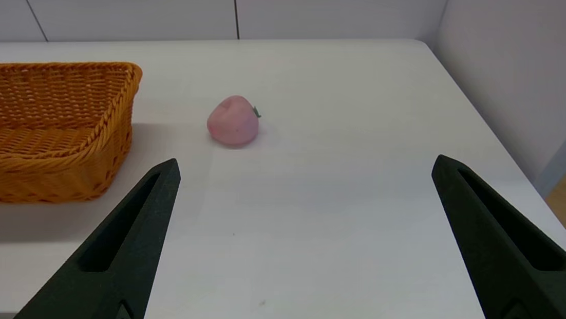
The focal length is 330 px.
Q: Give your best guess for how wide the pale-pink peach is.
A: approx. 2.5 inches
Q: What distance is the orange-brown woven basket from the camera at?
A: approx. 17.6 inches
